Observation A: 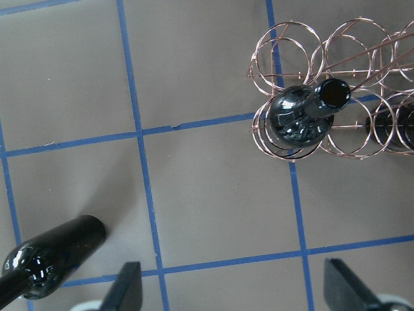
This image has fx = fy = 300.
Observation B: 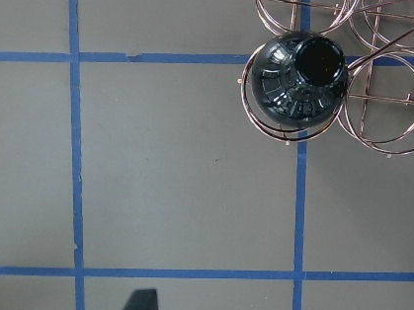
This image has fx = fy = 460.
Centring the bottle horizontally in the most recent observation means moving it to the left.
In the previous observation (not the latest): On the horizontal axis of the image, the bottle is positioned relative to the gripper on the left.
